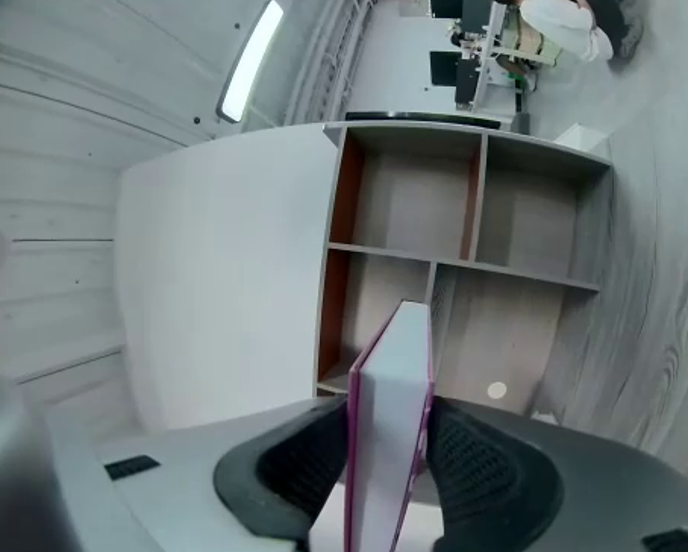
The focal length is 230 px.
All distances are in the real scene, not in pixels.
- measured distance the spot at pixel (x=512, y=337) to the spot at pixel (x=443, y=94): 413.7 cm
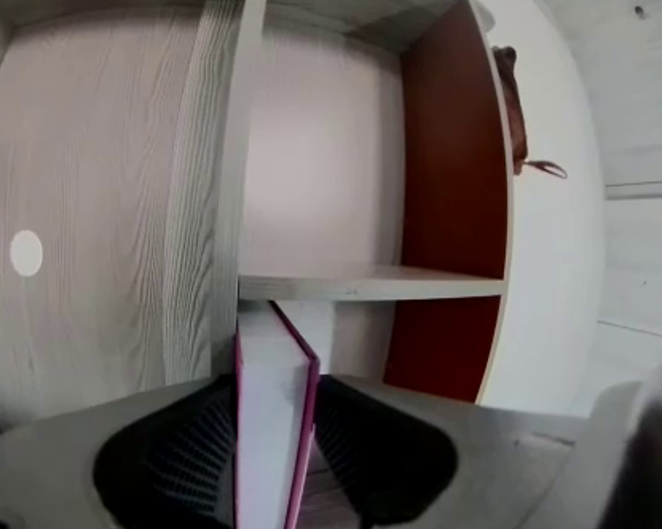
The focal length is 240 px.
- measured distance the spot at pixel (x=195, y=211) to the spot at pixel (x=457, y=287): 22.3 cm
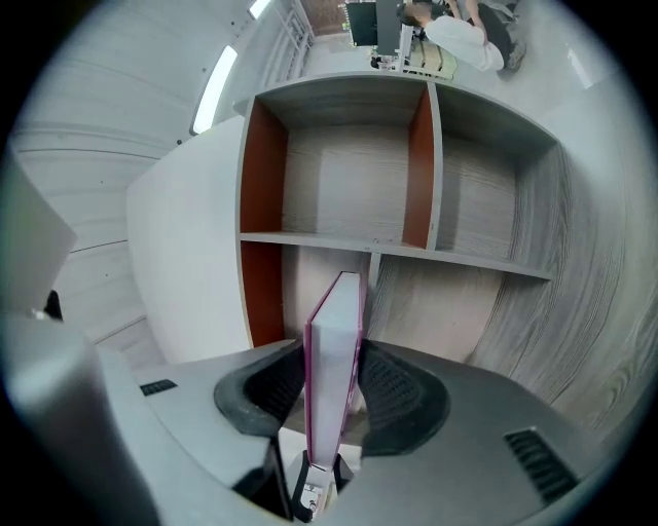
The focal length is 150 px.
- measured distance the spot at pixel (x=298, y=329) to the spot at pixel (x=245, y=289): 19.9 cm
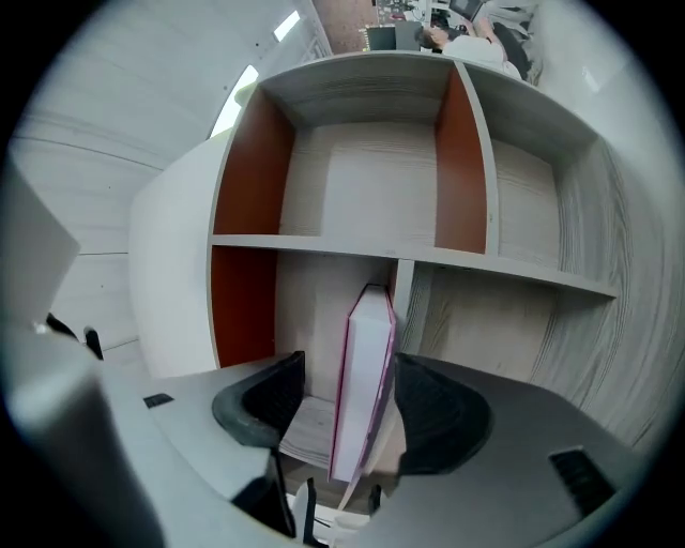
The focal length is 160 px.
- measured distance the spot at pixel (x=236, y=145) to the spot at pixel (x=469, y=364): 48.8 cm
